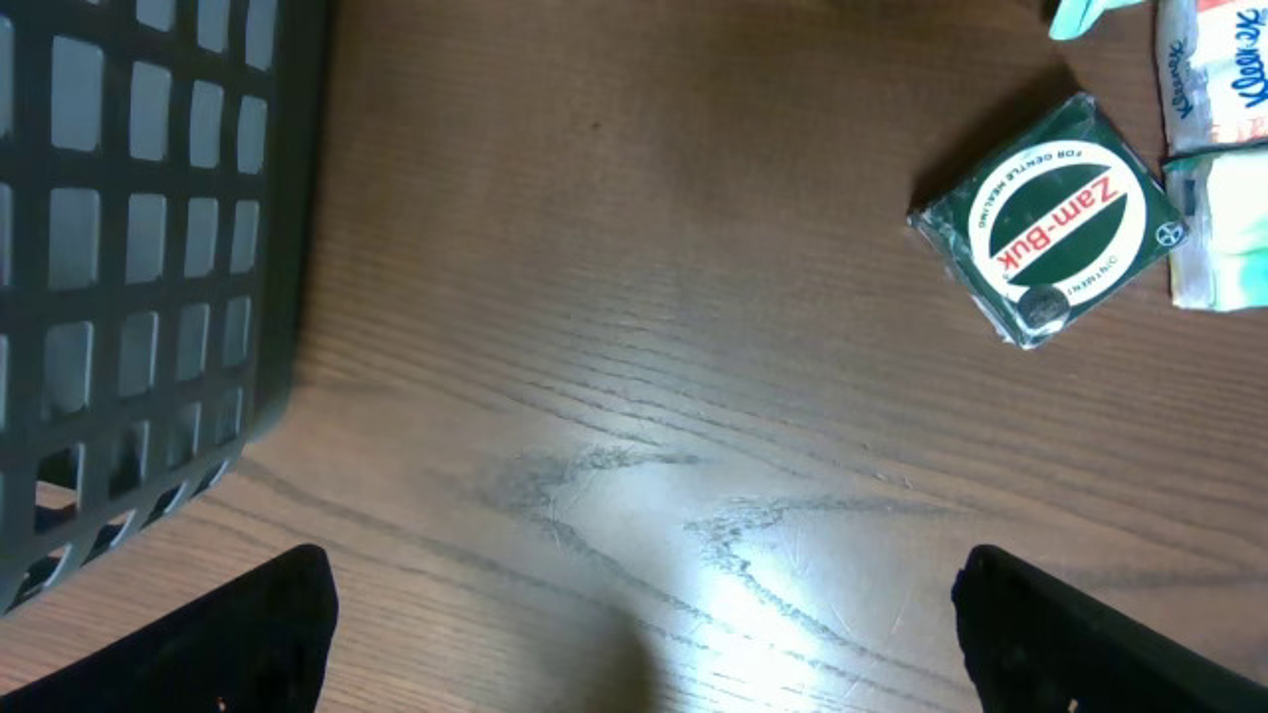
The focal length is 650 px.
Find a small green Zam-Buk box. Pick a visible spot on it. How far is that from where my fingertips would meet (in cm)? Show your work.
Where the fingertips would meet: pixel (632, 585), depth ~ 9.5 cm
Small green Zam-Buk box: pixel (1051, 228), depth ~ 21.5 cm
Forward = object depth - fingertip depth = 21.5 - 9.5 = 12.0 cm
Right of the fingertips ~ 14.0 cm
Down from the fingertips ~ -7.8 cm
Straight-line distance = sqrt(forward**2 + right**2 + down**2) = sqrt(12.0**2 + 14.0**2 + (-7.8)**2) = 20.0 cm
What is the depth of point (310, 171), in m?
0.282
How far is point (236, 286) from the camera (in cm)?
23.8
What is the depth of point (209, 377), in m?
0.232
